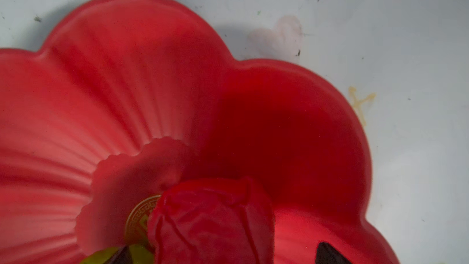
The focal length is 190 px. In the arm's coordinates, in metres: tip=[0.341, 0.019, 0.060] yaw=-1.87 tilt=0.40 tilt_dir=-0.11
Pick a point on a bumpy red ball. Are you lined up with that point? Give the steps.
Bumpy red ball: pixel (213, 241)
Where the gripper would land: (219, 254)
Error right in the image ≈ -0.003 m
Error up in the image ≈ 0.012 m
Image right, in the arm's axes = (cos(yaw), sin(yaw)) = (cos(-1.87), sin(-1.87)) = (-0.295, -0.956)
Image up, in the arm's axes = (-sin(yaw), cos(yaw)) = (0.956, -0.295)
Move = error right * image right + error up * image up = -0.003 * (-0.295, -0.956) + 0.012 * (0.956, -0.295) = (0.012, -0.001) m
Goal = tip + move = (0.341, 0.019) + (0.012, -0.001) = (0.353, 0.018) m
Length of the move = sqrt(0.012^2 + (-0.001)^2) = 0.012 m
Lined up (within 0.02 m)? 0.012 < 0.02, so yes
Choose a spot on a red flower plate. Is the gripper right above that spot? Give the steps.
Red flower plate: pixel (60, 112)
Where the gripper would land: (219, 254)
Error right in the image ≈ -0.093 m
Error up in the image ≈ 0.065 m
Image right, in the arm's axes = (cos(yaw), sin(yaw)) = (cos(-1.87), sin(-1.87)) = (-0.295, -0.956)
Image up, in the arm's axes = (-sin(yaw), cos(yaw)) = (0.956, -0.295)
Move = error right * image right + error up * image up = -0.093 * (-0.295, -0.956) + 0.065 * (0.956, -0.295) = (0.090, 0.070) m
Goal = tip + move = (0.341, 0.019) + (0.090, 0.070) = (0.431, 0.089) m
Length of the move = sqrt(0.090^2 + 0.070^2) = 0.114 m
Lined up (within 0.02 m)? 0.114 >= 0.02, so no
